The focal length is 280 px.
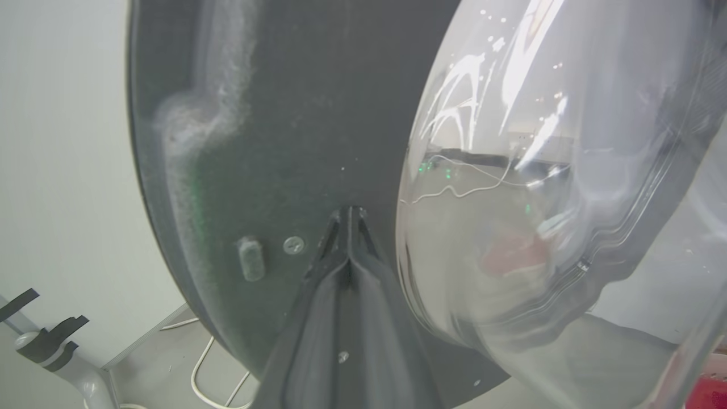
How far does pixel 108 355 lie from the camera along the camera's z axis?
22.43 inches

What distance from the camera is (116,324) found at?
0.561m
